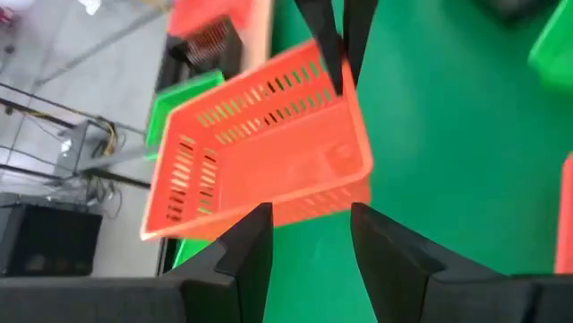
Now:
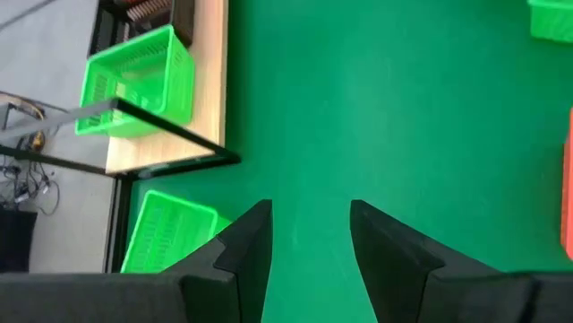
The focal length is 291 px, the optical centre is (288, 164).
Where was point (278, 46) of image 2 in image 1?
hidden
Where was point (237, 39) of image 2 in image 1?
hidden
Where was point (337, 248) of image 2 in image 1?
[352, 271]
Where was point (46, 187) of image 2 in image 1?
[111, 194]
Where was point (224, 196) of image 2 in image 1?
hidden
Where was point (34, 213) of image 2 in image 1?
[100, 216]
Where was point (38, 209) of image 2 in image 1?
[103, 212]
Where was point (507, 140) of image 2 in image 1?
[515, 182]
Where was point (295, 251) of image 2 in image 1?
[315, 271]
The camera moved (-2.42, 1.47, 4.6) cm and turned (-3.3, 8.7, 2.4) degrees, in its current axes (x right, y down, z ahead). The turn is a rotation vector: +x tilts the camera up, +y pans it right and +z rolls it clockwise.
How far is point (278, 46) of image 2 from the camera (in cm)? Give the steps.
Match in image 1: hidden, so can't triangulate
Depth by eye ≈ 39.4 cm
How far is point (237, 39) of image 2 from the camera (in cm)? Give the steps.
Match in image 1: hidden, so can't triangulate
Depth by eye ≈ 42.9 cm
